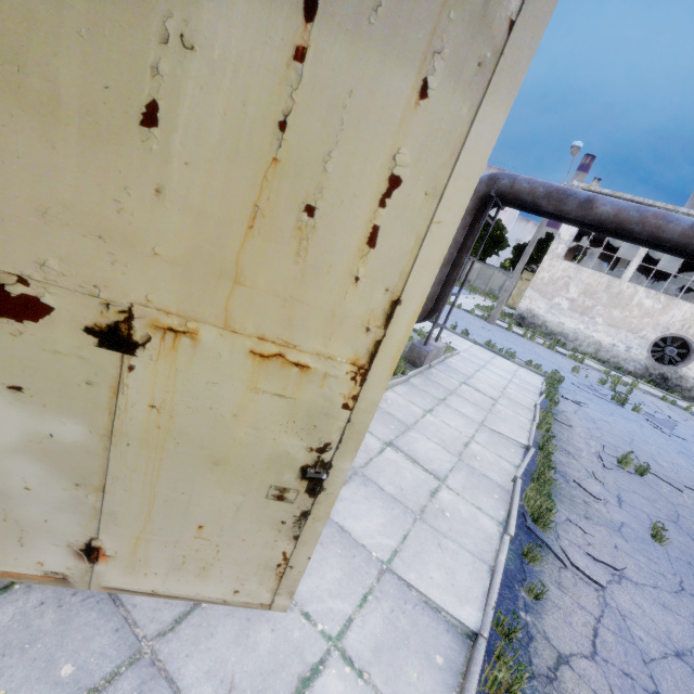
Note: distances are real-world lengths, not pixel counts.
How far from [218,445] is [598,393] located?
17517 mm

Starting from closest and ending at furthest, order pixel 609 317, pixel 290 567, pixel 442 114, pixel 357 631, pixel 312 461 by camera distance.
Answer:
pixel 442 114 < pixel 312 461 < pixel 290 567 < pixel 357 631 < pixel 609 317

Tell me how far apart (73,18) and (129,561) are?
2.76 meters

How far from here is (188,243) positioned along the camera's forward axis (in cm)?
154

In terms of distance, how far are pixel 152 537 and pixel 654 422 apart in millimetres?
17893

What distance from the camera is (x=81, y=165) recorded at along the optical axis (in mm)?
1385

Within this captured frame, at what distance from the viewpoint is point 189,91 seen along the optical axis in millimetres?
1327

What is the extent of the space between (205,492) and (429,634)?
2.69 metres

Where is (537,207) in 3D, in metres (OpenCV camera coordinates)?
(4.46, -3.26, 8.12)

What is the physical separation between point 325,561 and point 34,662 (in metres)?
2.23

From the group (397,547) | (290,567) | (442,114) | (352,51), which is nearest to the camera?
(352,51)

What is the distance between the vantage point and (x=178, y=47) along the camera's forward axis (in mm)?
1273

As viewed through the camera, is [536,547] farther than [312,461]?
Yes

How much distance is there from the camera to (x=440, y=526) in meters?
4.55

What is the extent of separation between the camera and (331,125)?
1.41 meters

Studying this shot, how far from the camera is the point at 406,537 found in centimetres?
418

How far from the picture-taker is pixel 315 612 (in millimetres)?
3066

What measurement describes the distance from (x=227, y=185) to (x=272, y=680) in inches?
130

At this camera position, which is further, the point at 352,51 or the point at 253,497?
the point at 253,497

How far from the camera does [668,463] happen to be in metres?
9.91

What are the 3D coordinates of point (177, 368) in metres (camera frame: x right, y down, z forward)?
(-0.86, 0.11, 1.76)

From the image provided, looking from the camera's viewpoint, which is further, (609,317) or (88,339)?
(609,317)

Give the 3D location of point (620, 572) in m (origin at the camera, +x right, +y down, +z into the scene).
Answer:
(3.91, 3.22, 4.96)
